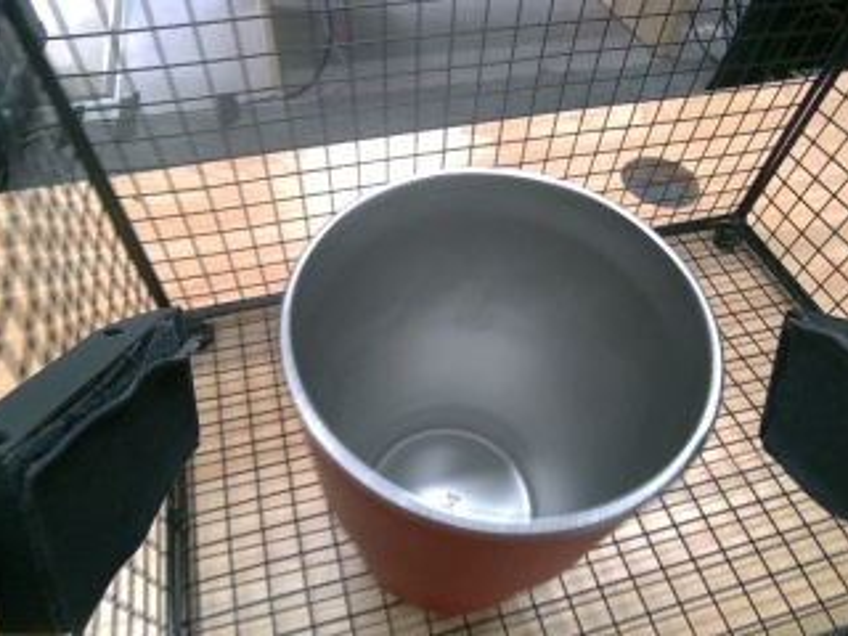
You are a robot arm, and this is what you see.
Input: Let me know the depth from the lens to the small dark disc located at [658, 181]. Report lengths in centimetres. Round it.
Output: about 37 centimetres
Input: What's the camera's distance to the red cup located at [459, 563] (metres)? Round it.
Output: about 0.10 metres
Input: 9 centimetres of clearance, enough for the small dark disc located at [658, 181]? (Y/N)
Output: Y
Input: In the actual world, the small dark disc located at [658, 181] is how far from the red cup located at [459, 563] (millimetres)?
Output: about 329 millimetres
